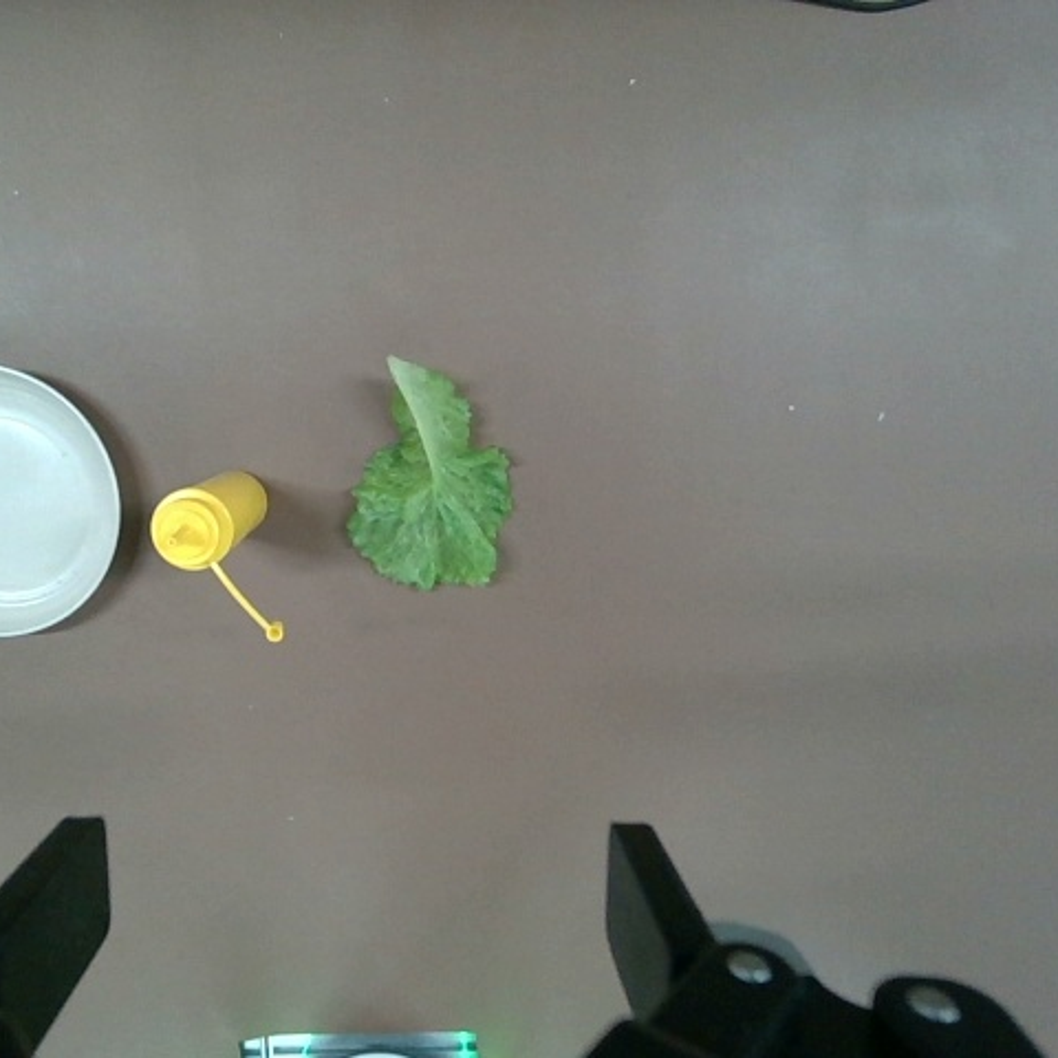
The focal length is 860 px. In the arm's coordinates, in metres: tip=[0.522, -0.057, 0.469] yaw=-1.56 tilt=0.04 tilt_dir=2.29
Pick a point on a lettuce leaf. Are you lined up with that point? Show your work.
Lettuce leaf: pixel (433, 490)
Where the gripper would land: (421, 524)
Gap right in the picture ≈ 0.008 m
Gap up in the picture ≈ 0.025 m
Picture right, in the arm's axes = (cos(yaw), sin(yaw)) = (cos(-1.56), sin(-1.56)) = (0.011, -1.000)
Picture up, in the arm's axes = (-sin(yaw), cos(yaw)) = (1.000, 0.011)
Move = gap right * picture right + gap up * picture up = 0.008 * (0.011, -1.000) + 0.025 * (1.000, 0.011) = (0.025, -0.008) m
Goal = tip + move = (0.522, -0.057) + (0.025, -0.008) = (0.547, -0.065) m
Distance to move = sqrt(0.025^2 + (-0.008)^2) = 0.026 m
Lined up (within 0.02 m)? 0.026 >= 0.02, so no
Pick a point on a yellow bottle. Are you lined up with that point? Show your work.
Yellow bottle: pixel (208, 523)
Where the gripper would land: (421, 524)
Gap right in the picture ≈ -0.118 m
Gap up in the picture ≈ 0.019 m
Picture right, in the arm's axes = (cos(yaw), sin(yaw)) = (cos(-1.56), sin(-1.56)) = (0.011, -1.000)
Picture up, in the arm's axes = (-sin(yaw), cos(yaw)) = (1.000, 0.011)
Move = gap right * picture right + gap up * picture up = -0.118 * (0.011, -1.000) + 0.019 * (1.000, 0.011) = (0.018, 0.118) m
Goal = tip + move = (0.522, -0.057) + (0.018, 0.118) = (0.540, 0.061) m
Distance to move = sqrt(0.018^2 + 0.118^2) = 0.119 m
Lined up (within 0.02 m)? 0.119 >= 0.02, so no
